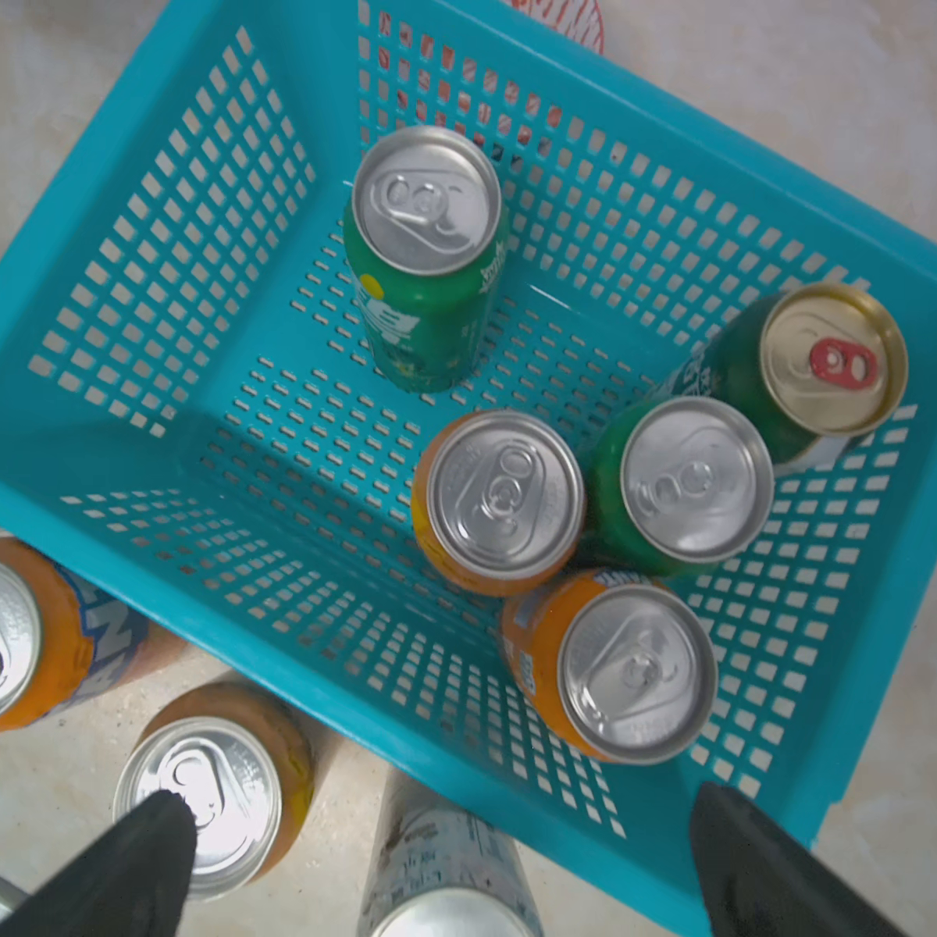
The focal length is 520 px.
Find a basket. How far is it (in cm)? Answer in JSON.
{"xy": [129, 462], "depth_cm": 24.8}
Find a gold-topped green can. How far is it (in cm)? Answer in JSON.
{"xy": [831, 357], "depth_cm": 18.7}
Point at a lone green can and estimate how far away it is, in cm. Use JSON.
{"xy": [425, 204], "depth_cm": 19.0}
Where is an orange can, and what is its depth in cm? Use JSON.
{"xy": [504, 489], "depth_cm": 17.9}
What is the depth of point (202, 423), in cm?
28.9
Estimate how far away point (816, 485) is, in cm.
24.2
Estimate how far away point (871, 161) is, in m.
0.325
